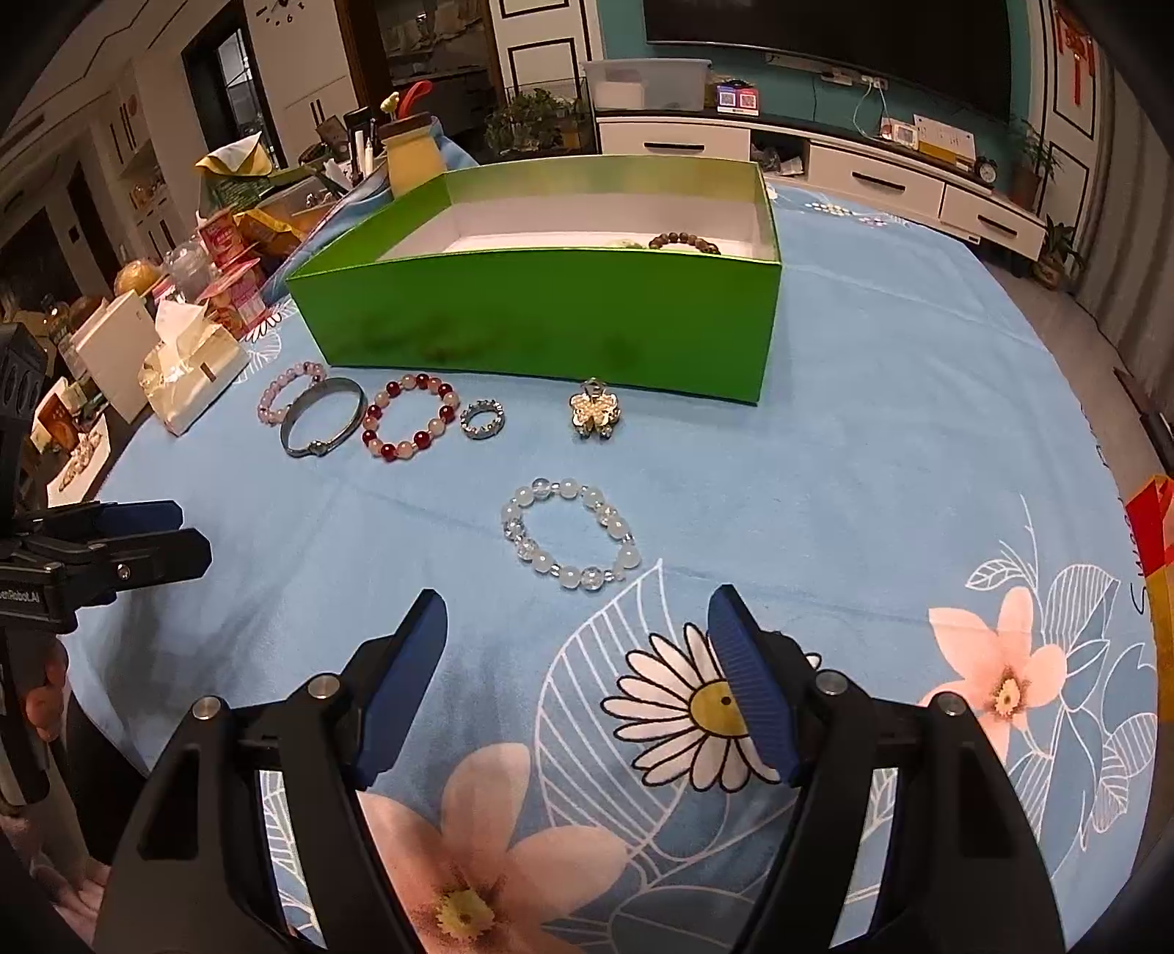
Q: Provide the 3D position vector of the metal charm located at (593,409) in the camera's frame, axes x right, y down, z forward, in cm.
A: (0.5, -2.9, 19.5)
